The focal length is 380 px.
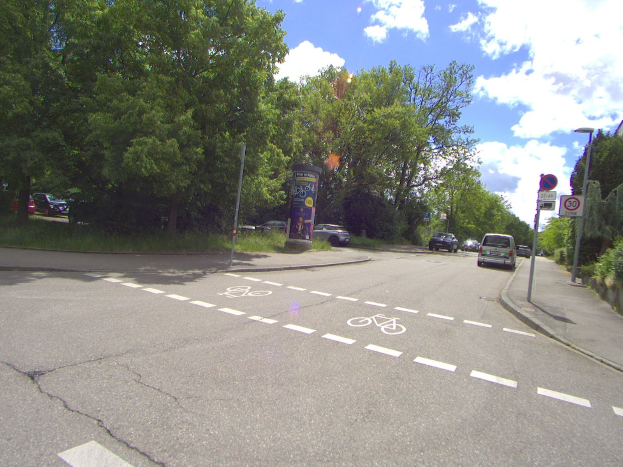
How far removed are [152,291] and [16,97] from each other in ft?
32.1

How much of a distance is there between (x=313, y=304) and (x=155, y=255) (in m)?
7.25

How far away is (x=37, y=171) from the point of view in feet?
39.8

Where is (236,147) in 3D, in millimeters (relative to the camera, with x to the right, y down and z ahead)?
(-2606, -2835, 13212)

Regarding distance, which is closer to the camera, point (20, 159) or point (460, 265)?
point (20, 159)

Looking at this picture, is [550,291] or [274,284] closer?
[274,284]

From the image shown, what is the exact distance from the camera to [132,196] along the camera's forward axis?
16643 millimetres

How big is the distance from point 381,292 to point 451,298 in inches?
72.8

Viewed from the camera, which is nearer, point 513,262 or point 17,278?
point 17,278

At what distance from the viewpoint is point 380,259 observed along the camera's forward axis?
2055cm

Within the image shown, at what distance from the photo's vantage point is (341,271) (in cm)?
1384

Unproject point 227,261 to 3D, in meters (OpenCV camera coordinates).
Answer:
(-2.89, 0.93, 12.99)

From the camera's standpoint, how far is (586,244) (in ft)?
66.9

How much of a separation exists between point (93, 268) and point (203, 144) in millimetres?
5692

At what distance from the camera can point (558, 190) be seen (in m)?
9.87

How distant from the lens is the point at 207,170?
13.8 meters

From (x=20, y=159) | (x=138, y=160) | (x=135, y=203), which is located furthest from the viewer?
(x=135, y=203)

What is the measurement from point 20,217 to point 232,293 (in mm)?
18544

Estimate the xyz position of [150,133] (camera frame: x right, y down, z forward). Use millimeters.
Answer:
(-5491, -3286, 12995)

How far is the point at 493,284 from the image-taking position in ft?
46.1

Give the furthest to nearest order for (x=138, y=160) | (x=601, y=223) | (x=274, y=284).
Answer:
(x=601, y=223), (x=138, y=160), (x=274, y=284)

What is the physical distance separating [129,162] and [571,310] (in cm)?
1356

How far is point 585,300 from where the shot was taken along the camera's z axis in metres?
10.8
